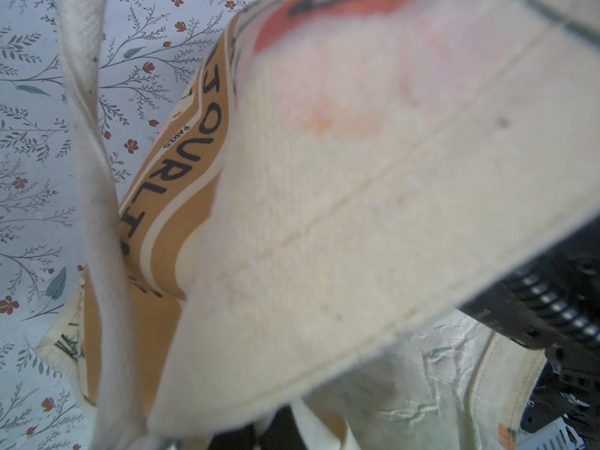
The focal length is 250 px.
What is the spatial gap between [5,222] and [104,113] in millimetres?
160

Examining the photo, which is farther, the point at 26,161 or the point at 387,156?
the point at 26,161

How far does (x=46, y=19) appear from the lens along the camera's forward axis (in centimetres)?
27.2

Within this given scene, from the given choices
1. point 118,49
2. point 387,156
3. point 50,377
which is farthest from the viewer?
point 118,49

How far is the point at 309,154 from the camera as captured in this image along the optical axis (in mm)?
48

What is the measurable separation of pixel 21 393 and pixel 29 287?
0.099m

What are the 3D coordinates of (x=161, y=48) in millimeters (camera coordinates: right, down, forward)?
(-184, -221, 308)

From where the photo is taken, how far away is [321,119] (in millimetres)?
48

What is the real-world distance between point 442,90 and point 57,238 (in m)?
0.353

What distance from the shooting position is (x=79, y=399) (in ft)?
0.730

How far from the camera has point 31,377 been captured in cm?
21.6

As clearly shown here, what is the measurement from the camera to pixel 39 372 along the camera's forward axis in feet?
0.718

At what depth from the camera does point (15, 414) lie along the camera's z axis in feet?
0.683

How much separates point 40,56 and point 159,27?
15.0 cm

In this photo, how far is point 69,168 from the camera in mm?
254

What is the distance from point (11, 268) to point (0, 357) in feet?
0.276

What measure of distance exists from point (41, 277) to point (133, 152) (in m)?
0.164

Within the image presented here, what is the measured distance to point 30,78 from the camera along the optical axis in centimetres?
25.5

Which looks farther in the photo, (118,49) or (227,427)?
(118,49)

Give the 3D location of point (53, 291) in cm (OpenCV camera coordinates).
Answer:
(-26.6, 6.8, 23.3)

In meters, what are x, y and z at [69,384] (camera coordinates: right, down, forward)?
(-0.235, 0.154, 0.224)

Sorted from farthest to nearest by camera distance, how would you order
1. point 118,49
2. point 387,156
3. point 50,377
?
point 118,49, point 50,377, point 387,156

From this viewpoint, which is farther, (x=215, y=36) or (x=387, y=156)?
(x=215, y=36)
